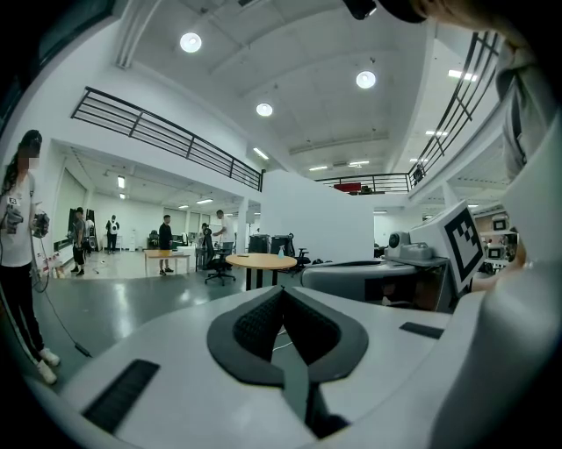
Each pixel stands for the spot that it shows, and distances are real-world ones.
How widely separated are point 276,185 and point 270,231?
1804 millimetres

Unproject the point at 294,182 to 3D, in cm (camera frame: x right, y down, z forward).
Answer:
(48.4, -143.7, 467.0)

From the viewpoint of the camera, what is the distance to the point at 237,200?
16.117ft

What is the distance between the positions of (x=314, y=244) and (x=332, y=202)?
1.450 m

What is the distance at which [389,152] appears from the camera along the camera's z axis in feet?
18.247

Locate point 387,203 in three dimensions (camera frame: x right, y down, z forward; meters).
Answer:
(4.286, -0.789, 4.494)

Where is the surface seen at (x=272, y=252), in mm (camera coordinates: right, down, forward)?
(-263, 918, 4045)

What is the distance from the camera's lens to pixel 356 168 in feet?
25.441

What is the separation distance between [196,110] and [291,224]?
15.748ft

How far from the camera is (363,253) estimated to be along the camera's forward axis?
3.483 m

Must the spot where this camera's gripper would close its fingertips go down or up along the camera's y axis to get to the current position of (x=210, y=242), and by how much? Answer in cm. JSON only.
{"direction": "down", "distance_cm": 38.3}

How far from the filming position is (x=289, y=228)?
4524 millimetres

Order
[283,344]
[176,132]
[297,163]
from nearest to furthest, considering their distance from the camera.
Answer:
1. [283,344]
2. [176,132]
3. [297,163]

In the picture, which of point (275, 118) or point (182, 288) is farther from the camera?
point (275, 118)

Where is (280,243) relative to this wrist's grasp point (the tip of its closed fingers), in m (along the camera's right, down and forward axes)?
(-0.026, 0.562, 3.767)

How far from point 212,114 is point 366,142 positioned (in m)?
7.005

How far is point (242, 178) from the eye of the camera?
14.561 feet

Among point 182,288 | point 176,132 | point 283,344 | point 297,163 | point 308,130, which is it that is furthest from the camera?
point 297,163

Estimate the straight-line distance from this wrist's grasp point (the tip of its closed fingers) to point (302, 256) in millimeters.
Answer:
3706

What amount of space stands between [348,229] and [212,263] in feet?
12.149

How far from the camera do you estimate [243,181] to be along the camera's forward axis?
494.5cm

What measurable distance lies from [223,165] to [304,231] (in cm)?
348.0

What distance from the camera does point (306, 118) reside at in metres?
4.802

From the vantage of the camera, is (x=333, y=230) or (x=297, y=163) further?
(x=297, y=163)

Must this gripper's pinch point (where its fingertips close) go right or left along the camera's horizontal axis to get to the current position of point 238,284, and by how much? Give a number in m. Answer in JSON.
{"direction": "left", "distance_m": 0.920}

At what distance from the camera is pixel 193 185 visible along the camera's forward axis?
3.376 meters

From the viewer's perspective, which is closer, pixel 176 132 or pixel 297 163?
pixel 176 132
